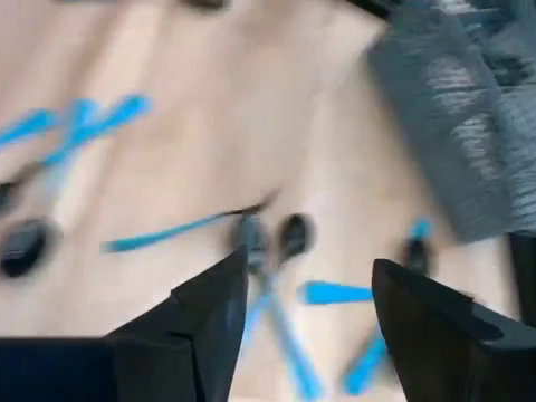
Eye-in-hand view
- After a horizontal flip of the picture, would the blue handle @ [38, 122] sit further to the right or left than the light-blue handle @ [321, 292]?
- right
- Someone meant to say 'the right one' of the light-blue handle @ [321, 292] and the blue handle @ [38, 122], as the camera sees them, but said 'the left one' by mistake. Which did they intend, the blue handle @ [38, 122] or the light-blue handle @ [321, 292]?
- the light-blue handle
